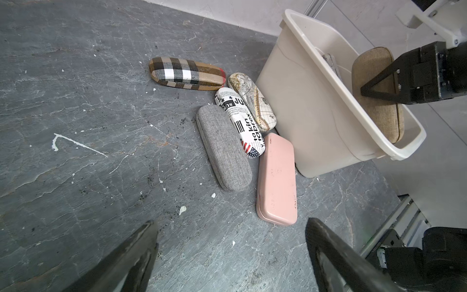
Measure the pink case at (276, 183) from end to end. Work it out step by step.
True size ≈ 16.5 cm
Opposite edges: (276, 134), (276, 224)
Size in the image = 224 - 134 = 90 px
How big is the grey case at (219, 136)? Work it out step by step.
True size ≈ 15.8 cm
Opposite edges: (206, 105), (241, 189)
Size in the image = √((241 - 206)² + (189 - 105)²) = 91 px
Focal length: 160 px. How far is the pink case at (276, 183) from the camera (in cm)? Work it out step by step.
Depth = focal length × true size / size in the image = 160 × 16.5 / 90 = 29.3 cm
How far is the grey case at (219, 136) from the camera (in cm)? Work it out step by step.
Depth = focal length × true size / size in the image = 160 × 15.8 / 91 = 27.8 cm
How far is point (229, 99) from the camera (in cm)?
33.7
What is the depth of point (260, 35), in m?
0.64
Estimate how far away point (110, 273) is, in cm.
6.1
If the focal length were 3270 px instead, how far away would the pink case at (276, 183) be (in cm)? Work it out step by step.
Depth = focal length × true size / size in the image = 3270 × 16.5 / 90 = 599.5 cm
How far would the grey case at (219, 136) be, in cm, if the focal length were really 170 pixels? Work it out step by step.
Depth = focal length × true size / size in the image = 170 × 15.8 / 91 = 29.5 cm
